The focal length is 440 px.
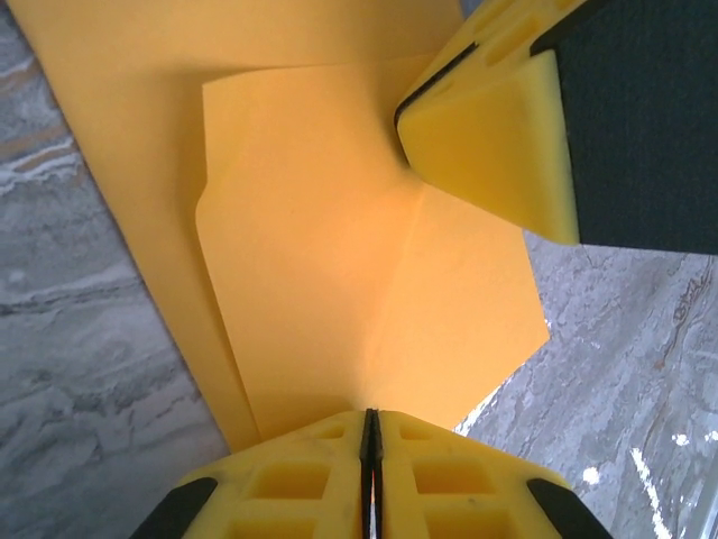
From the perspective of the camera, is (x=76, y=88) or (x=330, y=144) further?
(x=330, y=144)

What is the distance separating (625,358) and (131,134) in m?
0.174

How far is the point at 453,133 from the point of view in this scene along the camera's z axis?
0.081 m

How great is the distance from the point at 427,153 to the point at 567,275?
77 millimetres

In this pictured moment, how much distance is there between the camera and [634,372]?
0.168 meters

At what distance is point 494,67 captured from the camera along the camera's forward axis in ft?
0.232

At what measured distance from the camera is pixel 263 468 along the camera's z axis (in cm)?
6.7

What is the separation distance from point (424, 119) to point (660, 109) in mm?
39

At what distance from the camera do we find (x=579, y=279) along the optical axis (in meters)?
0.145

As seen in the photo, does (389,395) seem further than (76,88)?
Yes

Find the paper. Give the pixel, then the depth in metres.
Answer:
[337, 257], 0.092 metres

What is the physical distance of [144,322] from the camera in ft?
0.234

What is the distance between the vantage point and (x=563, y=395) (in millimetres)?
141

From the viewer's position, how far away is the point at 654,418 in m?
0.179

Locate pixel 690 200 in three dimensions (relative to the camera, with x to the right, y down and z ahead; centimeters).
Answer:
(5.2, -1.1, 6.9)

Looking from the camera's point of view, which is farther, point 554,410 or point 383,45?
point 554,410

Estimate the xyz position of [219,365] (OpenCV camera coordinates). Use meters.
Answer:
(-0.026, 0.017, 0.078)

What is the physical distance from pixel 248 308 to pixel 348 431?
1.13 inches
